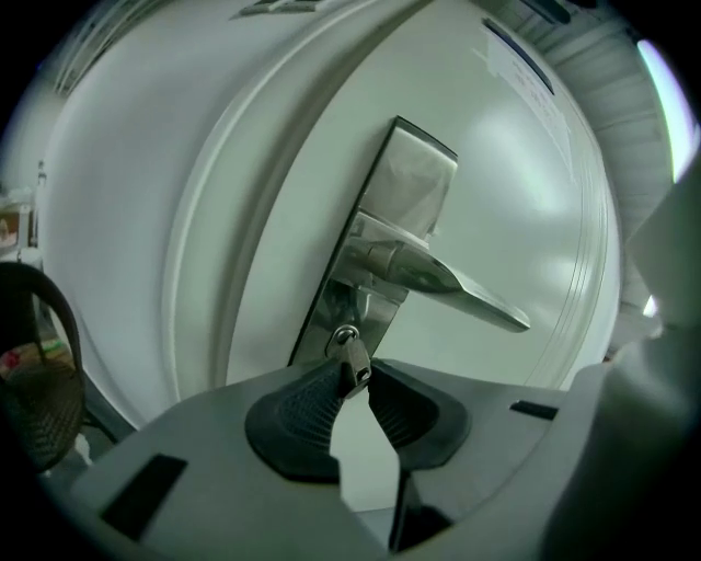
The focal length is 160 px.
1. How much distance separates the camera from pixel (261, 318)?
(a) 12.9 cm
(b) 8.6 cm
a
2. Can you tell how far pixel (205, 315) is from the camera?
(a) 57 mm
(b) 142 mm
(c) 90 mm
b
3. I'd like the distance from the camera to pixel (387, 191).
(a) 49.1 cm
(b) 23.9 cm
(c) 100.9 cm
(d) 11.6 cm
d
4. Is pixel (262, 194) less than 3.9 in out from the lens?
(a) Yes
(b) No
b
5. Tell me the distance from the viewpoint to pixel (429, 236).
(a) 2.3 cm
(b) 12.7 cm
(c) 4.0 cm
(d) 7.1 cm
b
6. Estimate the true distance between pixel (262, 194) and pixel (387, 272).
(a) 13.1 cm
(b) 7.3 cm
a
